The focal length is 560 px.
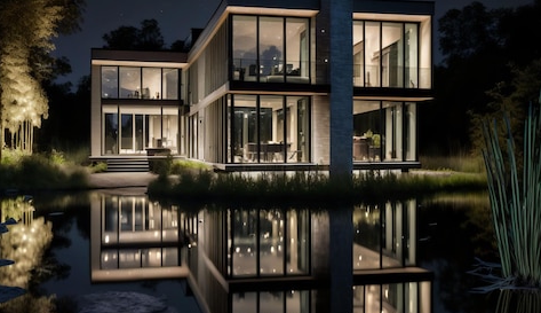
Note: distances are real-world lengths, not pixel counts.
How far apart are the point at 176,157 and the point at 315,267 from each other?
22.5 meters

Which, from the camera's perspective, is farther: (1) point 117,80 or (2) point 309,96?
(1) point 117,80

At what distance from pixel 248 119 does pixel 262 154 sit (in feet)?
4.81

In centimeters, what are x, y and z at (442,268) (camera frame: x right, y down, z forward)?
(204, 133, 667)

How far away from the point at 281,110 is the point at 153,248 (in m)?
12.3

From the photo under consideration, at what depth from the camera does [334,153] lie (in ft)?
62.3

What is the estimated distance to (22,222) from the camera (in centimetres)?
1044

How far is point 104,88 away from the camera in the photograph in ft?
99.3

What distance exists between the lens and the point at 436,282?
5.98 meters

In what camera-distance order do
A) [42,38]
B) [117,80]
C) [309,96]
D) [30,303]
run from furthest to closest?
[117,80]
[42,38]
[309,96]
[30,303]

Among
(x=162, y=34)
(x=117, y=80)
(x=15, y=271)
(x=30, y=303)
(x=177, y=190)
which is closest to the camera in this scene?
(x=30, y=303)

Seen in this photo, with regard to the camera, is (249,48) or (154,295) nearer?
(154,295)

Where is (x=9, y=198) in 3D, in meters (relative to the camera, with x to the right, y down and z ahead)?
(-7.19, 1.17, 15.55)

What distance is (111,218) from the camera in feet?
38.0

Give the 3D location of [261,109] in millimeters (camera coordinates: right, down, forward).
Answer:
(-320, -1648, 19781)

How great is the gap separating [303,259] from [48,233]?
466 cm

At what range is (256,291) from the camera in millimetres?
5603

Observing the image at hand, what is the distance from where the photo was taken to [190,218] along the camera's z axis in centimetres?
1127

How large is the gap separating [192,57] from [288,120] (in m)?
9.89

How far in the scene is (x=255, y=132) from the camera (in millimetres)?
19526

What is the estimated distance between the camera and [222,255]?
7520 mm

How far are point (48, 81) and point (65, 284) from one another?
3643cm

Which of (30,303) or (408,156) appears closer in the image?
(30,303)
